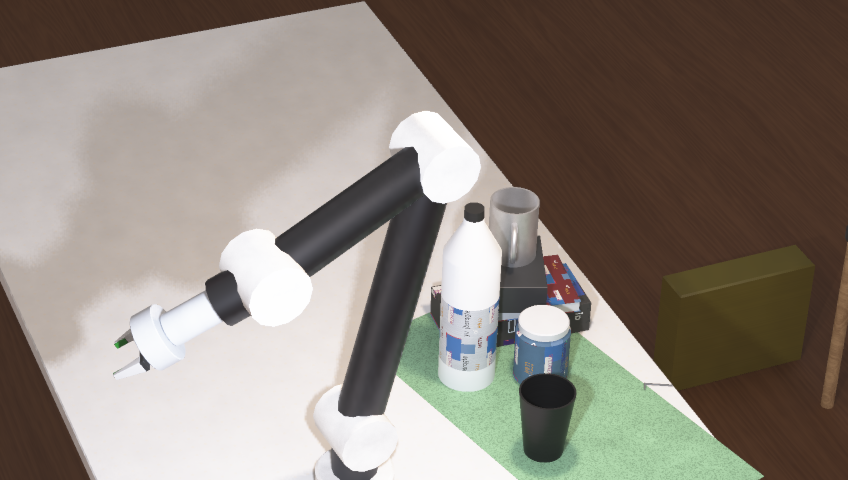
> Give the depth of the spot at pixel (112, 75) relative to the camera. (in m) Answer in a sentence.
The distance from the camera to the spot at pixel (112, 75) comes out to 4.20 m.
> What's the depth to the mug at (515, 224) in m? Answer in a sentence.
The distance from the camera to the mug at (515, 224) comes out to 3.47 m.
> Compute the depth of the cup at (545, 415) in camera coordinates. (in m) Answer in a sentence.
The range from the camera to the cup at (545, 415) is 3.28 m.
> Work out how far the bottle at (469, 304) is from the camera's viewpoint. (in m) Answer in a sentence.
The distance from the camera to the bottle at (469, 304) comes out to 3.38 m.
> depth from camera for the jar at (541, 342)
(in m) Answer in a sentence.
From where the picture was taken, the jar at (541, 342) is about 3.42 m away.
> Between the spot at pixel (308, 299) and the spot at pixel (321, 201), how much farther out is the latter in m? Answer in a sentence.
How much farther the spot at pixel (321, 201) is than the spot at pixel (308, 299) from the camera: 0.99 m.
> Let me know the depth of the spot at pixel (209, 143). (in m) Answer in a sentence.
The depth of the spot at pixel (209, 143) is 4.02 m.
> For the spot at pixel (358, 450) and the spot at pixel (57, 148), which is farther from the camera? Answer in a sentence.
Seen from the camera, of the spot at pixel (358, 450) and the spot at pixel (57, 148) the further one is the spot at pixel (57, 148).
